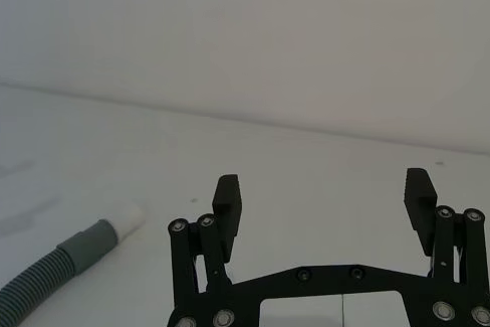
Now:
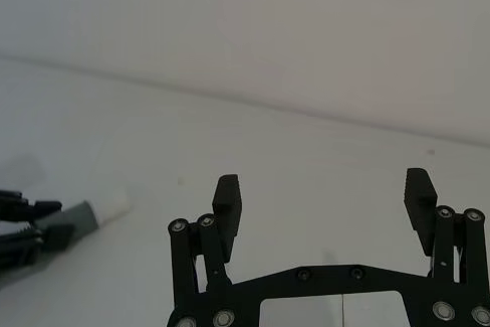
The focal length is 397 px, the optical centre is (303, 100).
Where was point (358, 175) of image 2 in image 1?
[365, 186]
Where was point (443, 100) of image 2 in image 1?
[443, 110]
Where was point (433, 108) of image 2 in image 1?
[434, 119]
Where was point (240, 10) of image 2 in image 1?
[244, 34]
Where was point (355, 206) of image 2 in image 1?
[363, 216]
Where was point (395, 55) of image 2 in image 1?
[394, 70]
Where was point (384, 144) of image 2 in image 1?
[388, 156]
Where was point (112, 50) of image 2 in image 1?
[124, 78]
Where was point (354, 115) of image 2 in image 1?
[359, 129]
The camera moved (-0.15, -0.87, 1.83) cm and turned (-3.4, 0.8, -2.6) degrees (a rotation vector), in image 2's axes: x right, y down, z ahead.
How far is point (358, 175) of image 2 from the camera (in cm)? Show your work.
Same point in image 1: (365, 186)
Lens distortion: small
Corrected for the turn = (365, 186) rotated by (3.4, -0.8, 2.6) degrees = (355, 164)
Parallax in y = 164 - 175 = -11 px
Pixels from centre = 164 - 100 = 64 px
Depth = (focal length * move down - pixels from centre * move ahead) / parallax = (397 * (-0.87) - 64 * 1.83) / (-11) = (-345.39 - 117.12) / (-11) = -462.51 / (-11) = 42.0 cm
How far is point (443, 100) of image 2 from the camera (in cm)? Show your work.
Same point in image 1: (443, 110)
Lens distortion: small
Corrected for the turn = (443, 110) rotated by (3.4, -0.8, 2.6) degrees = (437, 93)
Parallax in y = 93 - 100 = -7 px, too small to triangulate
Estimated depth ~ 49.7 cm
